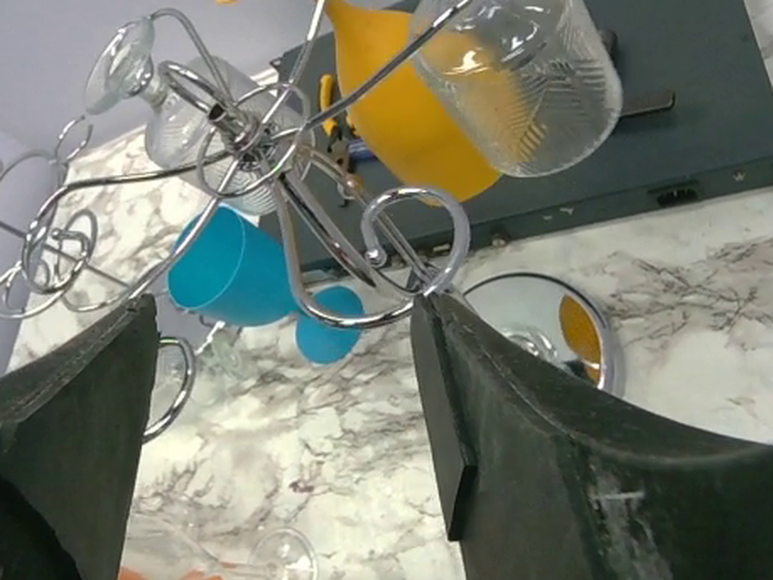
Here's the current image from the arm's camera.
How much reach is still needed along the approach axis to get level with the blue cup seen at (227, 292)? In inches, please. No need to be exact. approximately 7 inches
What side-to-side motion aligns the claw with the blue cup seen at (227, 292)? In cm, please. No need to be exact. 6 centimeters left
